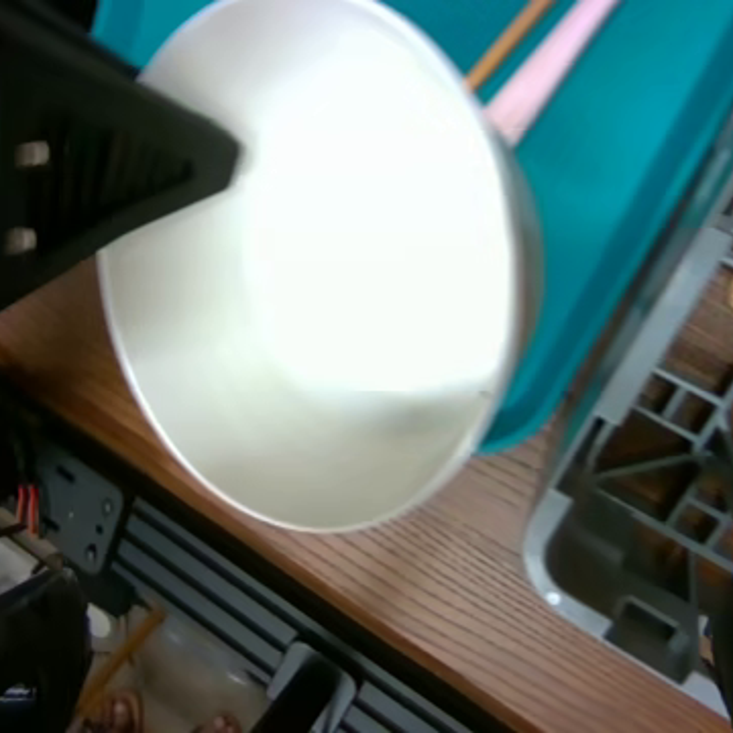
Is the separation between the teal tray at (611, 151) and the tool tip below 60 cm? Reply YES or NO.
YES
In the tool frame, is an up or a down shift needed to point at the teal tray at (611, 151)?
up
